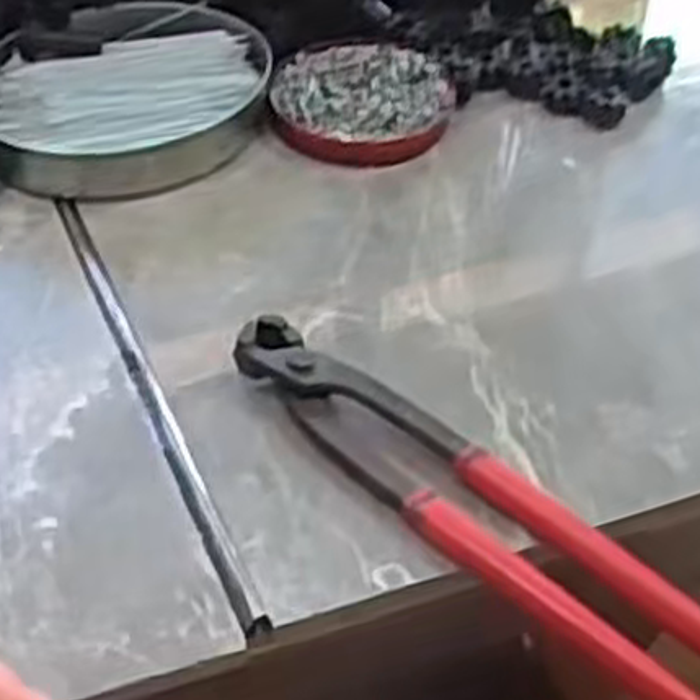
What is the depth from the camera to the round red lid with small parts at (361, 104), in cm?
57.0
